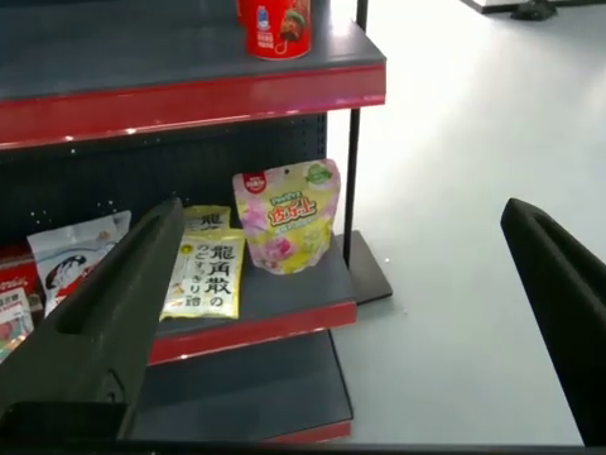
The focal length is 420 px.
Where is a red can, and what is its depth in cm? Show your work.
Pixel: (275, 18)
Endpoints: (246, 29), (311, 29)
Span in pixels = 311 − 246 = 65 px
Physical span ≈ 6.3 cm
Depth = focal length × physical span ÷ span in pixels = 420 × 6.3 ÷ 65 = 40.7 cm
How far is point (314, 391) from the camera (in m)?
1.041
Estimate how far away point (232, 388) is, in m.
1.035
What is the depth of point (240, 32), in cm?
47.6
